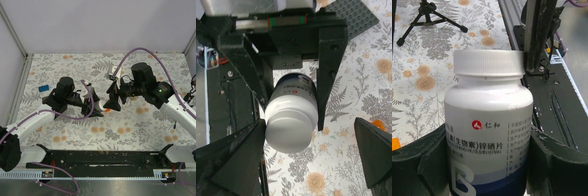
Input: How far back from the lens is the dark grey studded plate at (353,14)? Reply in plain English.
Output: Seen from the camera, the dark grey studded plate at (353,14) lies at a depth of 18.8 inches.
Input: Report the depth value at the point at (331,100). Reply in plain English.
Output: Relative to the camera, the point at (331,100) sits at a depth of 17.0 inches.
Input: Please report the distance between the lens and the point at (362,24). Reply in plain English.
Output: In this image, the depth of the point at (362,24) is roughly 18.2 inches.
